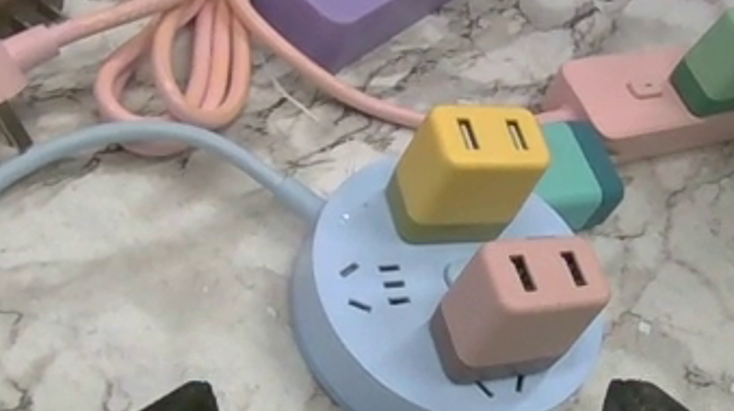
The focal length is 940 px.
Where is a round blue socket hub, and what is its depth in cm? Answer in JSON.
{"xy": [369, 284], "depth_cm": 30.8}
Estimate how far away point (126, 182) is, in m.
0.328
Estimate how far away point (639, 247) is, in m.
0.406
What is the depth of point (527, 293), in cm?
27.3
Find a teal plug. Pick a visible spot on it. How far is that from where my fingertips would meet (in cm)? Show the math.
Where the fingertips would meet: pixel (410, 401), depth ≈ 14.9 cm
Teal plug: pixel (579, 187), depth ≈ 37.3 cm
Forward = object depth - fingertip depth = 37.3 - 14.9 = 22.4 cm
Right of the fingertips ≈ 5.6 cm
Down from the fingertips ≈ -5.7 cm
Straight-line distance = √(forward² + right² + down²) = √(22.4² + 5.6² + (-5.7)²) = 23.8 cm
